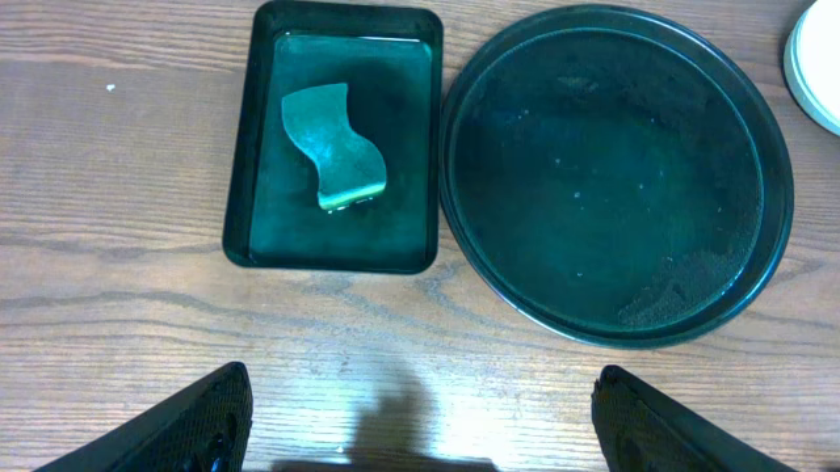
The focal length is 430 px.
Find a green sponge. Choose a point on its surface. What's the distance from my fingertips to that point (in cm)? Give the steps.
Where the fingertips would meet: at (418, 386), depth ≈ 9.5 cm
Green sponge: at (345, 156), depth ≈ 39.4 cm
Forward = object depth − fingertip depth = 39.4 − 9.5 = 29.9 cm
Right of the fingertips ≈ -7.0 cm
Down from the fingertips ≈ -10.7 cm
Total distance = √(forward² + right² + down²) = √(29.9² + (-7.0)² + (-10.7)²) = 32.5 cm
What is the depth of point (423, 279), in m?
0.41
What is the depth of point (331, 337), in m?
0.39
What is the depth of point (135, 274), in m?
0.39
